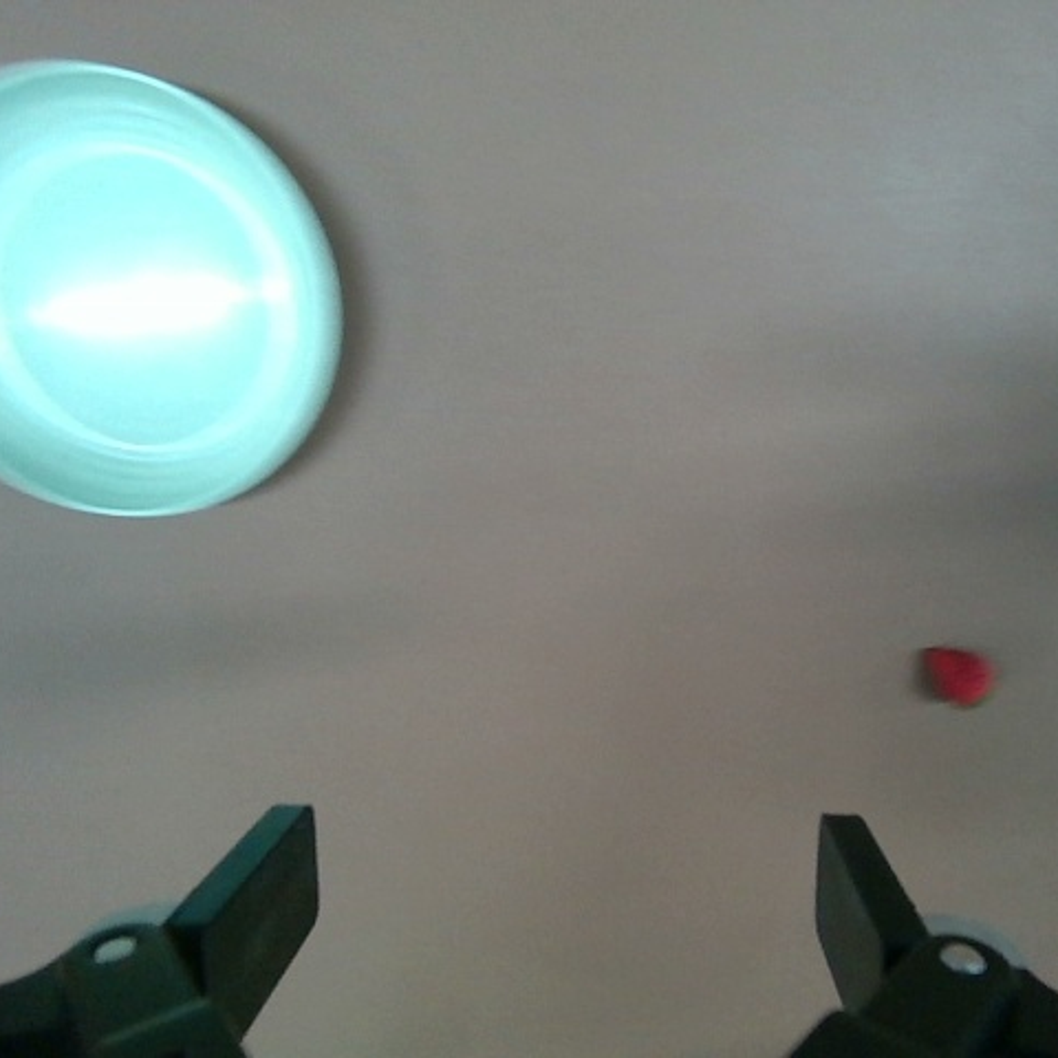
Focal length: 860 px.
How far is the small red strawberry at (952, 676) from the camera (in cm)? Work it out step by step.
True size ~ 3.6 cm
Opposite edges: (926, 676), (992, 676)
Size in the image = 992 - 926 = 66 px
Distance = focal length * true size / size in the image = 860 * 3.6 / 66 = 46.9 cm
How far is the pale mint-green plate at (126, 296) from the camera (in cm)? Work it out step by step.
True size ~ 19.8 cm
Opposite edges: (125, 71), (125, 514)
Size in the image = 514 - 71 = 443 px
Distance = focal length * true size / size in the image = 860 * 19.8 / 443 = 38.4 cm
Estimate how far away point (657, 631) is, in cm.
47.1
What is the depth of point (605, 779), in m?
0.491
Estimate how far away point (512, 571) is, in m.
0.456
